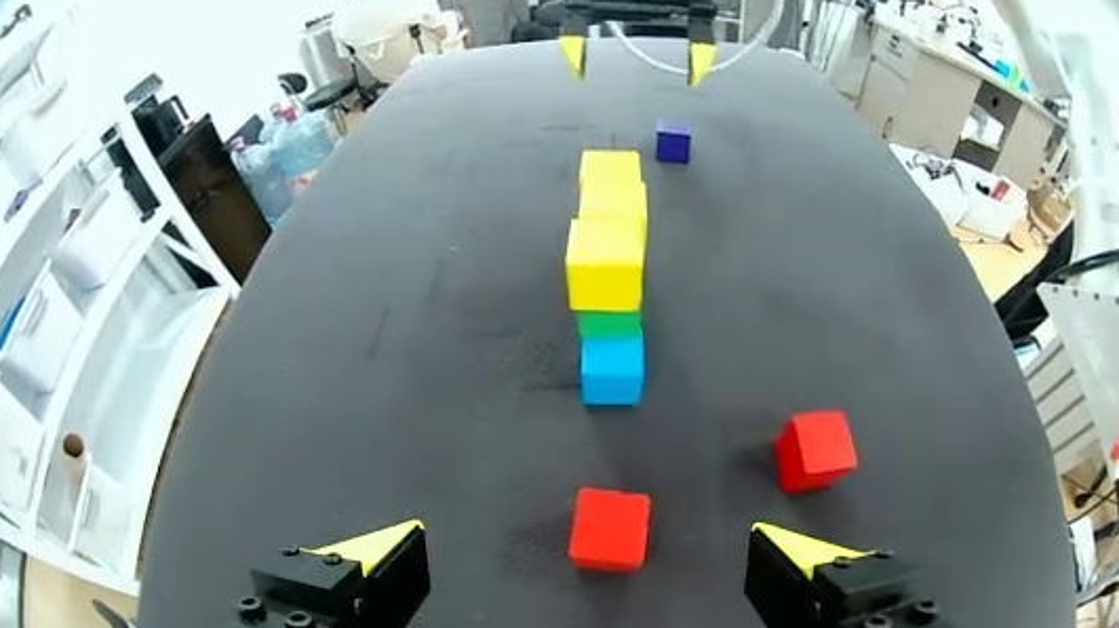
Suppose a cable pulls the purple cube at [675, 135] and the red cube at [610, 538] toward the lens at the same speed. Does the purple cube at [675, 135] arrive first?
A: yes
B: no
B
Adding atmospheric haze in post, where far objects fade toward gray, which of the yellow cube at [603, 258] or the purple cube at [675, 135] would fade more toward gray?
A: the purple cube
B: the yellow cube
A
